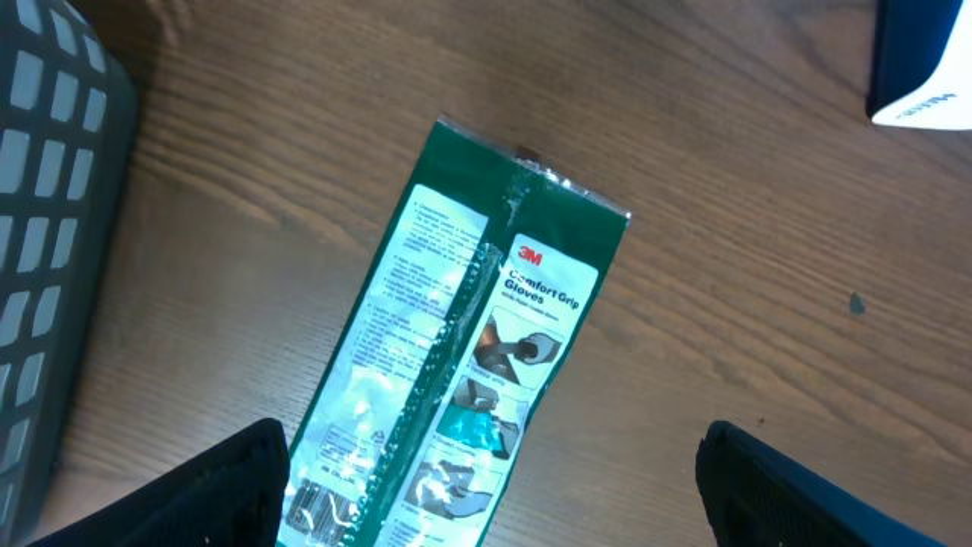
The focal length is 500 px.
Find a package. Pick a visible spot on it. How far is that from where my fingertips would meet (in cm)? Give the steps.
Where the fingertips would meet: pixel (485, 449), depth: about 9.5 cm
Package: pixel (494, 257), depth: about 30.6 cm
Ahead = object depth - fingertip depth = 30.6 - 9.5 = 21.1 cm
Right of the fingertips: about 0.3 cm
Down from the fingertips: about -4.4 cm
Straight-line distance = sqrt(ahead^2 + right^2 + down^2) = sqrt(21.1^2 + 0.3^2 + (-4.4)^2) = 21.6 cm
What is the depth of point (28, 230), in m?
0.223
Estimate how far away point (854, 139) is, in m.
0.335
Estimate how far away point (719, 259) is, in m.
0.331
